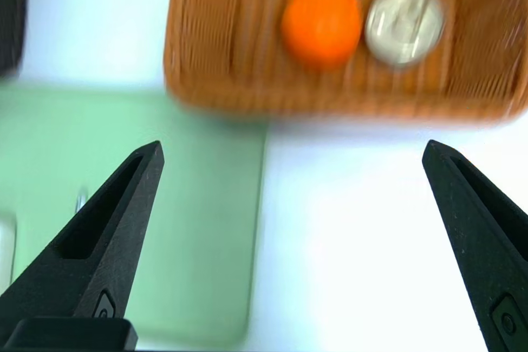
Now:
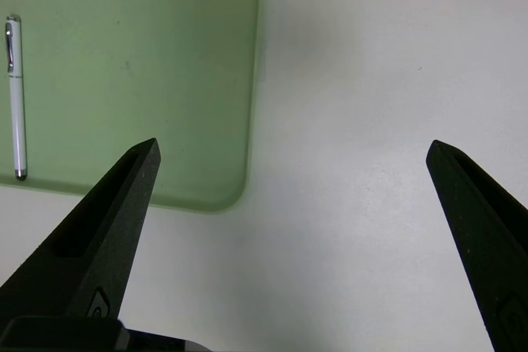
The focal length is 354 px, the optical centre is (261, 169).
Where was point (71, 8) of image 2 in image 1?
hidden
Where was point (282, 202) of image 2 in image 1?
[274, 345]
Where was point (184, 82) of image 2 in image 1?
[199, 245]
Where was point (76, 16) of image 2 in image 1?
hidden
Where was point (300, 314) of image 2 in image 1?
out of view
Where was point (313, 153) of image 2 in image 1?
[298, 304]
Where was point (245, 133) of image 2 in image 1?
[244, 286]
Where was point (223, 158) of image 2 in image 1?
[226, 307]
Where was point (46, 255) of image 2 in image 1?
on the gripper
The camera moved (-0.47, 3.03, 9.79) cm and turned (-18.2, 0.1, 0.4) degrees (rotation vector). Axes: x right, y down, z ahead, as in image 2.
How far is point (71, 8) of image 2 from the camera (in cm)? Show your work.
In image 1: hidden, so can't triangulate
Depth ≈ 28.5 cm
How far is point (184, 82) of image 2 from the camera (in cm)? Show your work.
In image 1: (199, 245)
Lens distortion: small
Without the rotation = (199, 245) rotated by (18.2, -0.1, -0.4) degrees = (200, 132)
Parallax in y = 132 − 82 = 50 px
Pixels from centre = 132 − 169 = -37 px
Depth = (focal length × move down − pixels from centre × move ahead) / parallax = (354 × 3.03 − (-37) × 9.79) / 50 = (1072.62 − (-362.23)) / 50 = 1434.85 / 50 = 28.7 cm
